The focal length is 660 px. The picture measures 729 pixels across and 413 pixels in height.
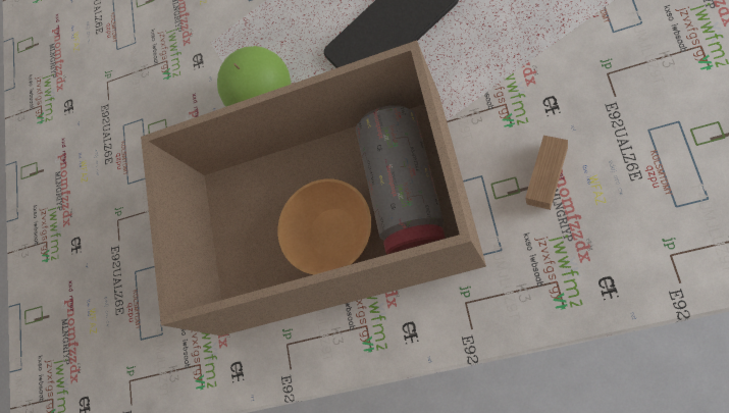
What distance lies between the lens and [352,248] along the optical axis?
708mm

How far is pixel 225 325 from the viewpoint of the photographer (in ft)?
2.249

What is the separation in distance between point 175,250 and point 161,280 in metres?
0.048

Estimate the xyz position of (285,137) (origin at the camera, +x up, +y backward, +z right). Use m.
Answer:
(0.077, -0.740, -0.088)

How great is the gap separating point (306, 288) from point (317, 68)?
303 mm

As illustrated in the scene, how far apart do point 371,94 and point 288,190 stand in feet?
0.493

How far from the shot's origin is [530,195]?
0.655 meters

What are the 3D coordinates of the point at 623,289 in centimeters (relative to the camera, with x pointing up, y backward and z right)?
(-7.8, -63.2, 24.4)

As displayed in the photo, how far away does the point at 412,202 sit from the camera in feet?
2.104

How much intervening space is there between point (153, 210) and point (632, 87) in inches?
19.59

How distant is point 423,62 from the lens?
62.6 centimetres

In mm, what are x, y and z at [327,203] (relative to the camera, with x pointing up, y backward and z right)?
(3, -727, -40)

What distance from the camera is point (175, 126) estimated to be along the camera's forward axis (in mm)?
677

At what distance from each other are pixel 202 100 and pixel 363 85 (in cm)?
25.5

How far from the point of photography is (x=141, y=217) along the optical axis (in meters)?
0.804

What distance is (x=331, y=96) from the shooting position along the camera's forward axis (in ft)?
2.216

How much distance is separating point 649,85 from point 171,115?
0.551m

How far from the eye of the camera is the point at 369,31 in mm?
773
